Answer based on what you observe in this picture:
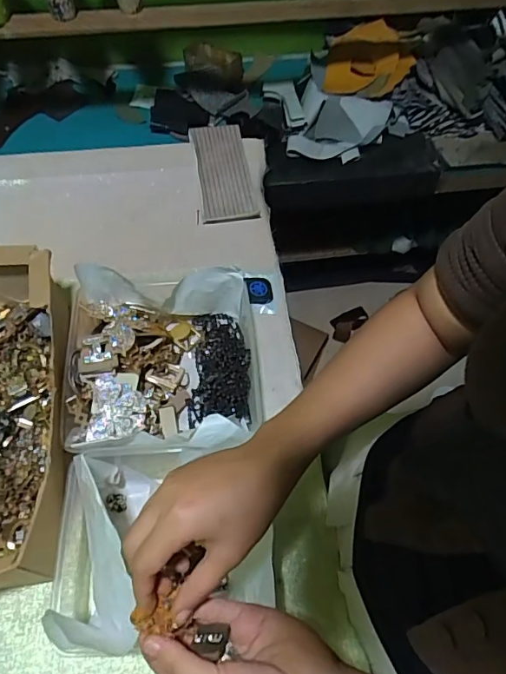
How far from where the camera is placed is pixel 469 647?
0.889 feet

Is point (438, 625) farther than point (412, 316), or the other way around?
point (412, 316)

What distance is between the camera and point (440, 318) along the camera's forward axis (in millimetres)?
374

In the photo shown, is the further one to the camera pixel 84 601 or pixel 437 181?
pixel 437 181

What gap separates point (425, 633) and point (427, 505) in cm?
8.1

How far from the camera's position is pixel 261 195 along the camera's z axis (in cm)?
70.4

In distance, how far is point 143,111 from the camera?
3.198 feet

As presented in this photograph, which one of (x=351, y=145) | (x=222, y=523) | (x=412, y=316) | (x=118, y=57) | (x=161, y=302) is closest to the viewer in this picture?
(x=222, y=523)

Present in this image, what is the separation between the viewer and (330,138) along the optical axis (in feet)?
2.962

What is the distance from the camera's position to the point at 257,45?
1028 millimetres

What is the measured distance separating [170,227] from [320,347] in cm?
72.7

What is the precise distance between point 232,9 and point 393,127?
15.06 inches

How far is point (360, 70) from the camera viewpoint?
0.910 m

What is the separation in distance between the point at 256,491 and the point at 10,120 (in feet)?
3.192

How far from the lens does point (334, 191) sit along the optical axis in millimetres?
908

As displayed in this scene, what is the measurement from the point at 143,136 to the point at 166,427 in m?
0.698

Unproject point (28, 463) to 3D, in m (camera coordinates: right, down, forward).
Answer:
(-0.221, 0.124, 0.478)

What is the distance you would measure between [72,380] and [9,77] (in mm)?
849

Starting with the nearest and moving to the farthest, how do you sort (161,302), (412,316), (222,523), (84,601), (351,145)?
(222,523)
(412,316)
(84,601)
(161,302)
(351,145)

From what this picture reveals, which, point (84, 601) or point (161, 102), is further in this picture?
point (161, 102)

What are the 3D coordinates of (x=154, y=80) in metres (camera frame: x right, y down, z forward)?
(-0.227, -0.588, 1.101)

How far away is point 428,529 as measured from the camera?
31.5 cm

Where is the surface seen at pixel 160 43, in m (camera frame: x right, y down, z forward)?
(-0.190, -0.599, 0.982)
